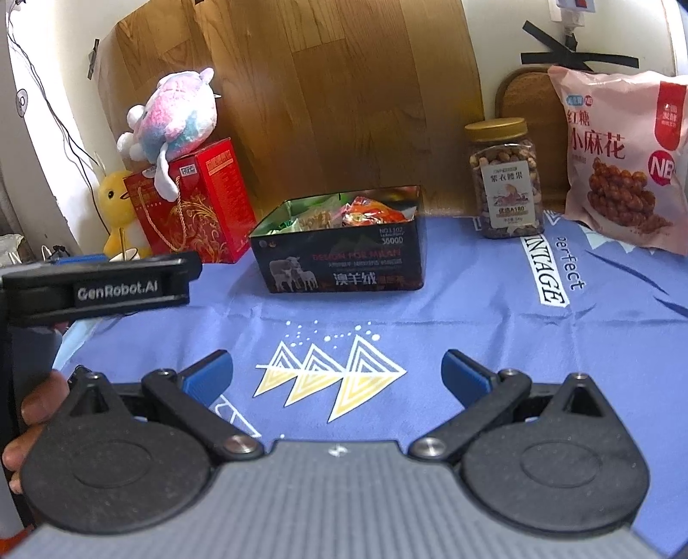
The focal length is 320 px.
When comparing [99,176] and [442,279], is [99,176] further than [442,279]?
Yes

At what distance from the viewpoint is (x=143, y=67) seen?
46.3cm

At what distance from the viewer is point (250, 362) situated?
32.8cm

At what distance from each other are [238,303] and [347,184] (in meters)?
0.275

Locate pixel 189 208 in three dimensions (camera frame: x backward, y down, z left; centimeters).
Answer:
(-49.6, -11.4, 24.6)

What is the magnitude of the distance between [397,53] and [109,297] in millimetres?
460

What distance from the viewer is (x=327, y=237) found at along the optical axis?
0.355 metres

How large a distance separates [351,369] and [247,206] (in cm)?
38.9

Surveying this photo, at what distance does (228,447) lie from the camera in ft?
0.180

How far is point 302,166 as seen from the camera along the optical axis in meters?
0.538

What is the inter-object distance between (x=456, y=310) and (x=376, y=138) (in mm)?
307

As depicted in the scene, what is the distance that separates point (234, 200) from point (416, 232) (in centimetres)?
34.2

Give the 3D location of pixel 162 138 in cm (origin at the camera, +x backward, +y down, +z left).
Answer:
(-40.6, -20.9, 26.3)

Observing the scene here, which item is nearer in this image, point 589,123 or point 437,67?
point 589,123

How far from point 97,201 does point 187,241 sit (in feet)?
1.474

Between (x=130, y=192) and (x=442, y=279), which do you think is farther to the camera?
(x=130, y=192)

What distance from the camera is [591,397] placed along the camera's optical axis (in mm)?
62

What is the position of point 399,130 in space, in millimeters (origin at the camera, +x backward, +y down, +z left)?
(-455, -225, -99)

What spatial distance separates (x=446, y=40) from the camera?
34.2 cm

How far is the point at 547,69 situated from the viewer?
321 millimetres

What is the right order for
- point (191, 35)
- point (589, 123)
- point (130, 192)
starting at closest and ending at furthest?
point (589, 123), point (191, 35), point (130, 192)

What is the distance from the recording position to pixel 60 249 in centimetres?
60.6

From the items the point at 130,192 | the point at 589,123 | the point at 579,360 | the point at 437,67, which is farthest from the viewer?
the point at 130,192
